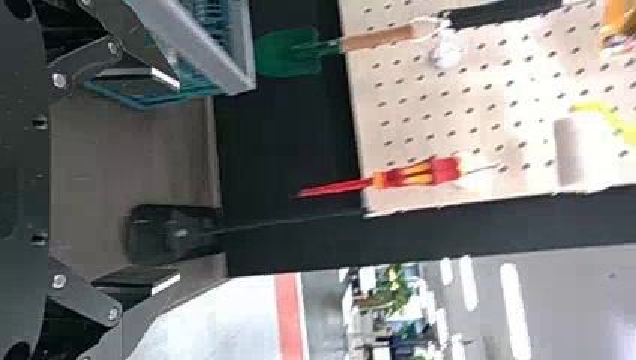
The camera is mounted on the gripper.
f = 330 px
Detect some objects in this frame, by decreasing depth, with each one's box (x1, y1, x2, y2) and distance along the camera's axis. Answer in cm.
1. white cylindrical roll: [429, 28, 464, 68]; 45.4 cm
2. white pegboard: [340, 0, 636, 214]; 44.3 cm
3. green hand trowel: [255, 18, 438, 76]; 41.3 cm
4. teal plastic basket: [84, 0, 231, 110]; 41.2 cm
5. orange tool: [297, 158, 462, 198]; 35.2 cm
6. white cylindrical roll: [554, 112, 616, 194]; 32.9 cm

